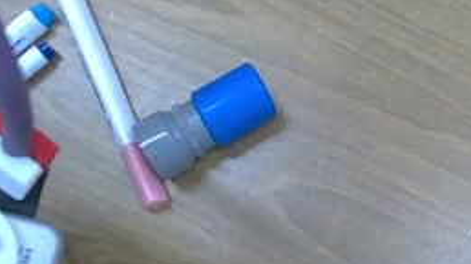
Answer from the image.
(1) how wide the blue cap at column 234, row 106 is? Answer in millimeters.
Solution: 31 millimeters
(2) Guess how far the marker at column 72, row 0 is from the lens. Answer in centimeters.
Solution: 34.0 centimeters
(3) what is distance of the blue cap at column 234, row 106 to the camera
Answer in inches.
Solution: 12.3 inches
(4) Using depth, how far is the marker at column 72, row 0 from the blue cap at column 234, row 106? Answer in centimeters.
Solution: 10.2 centimeters
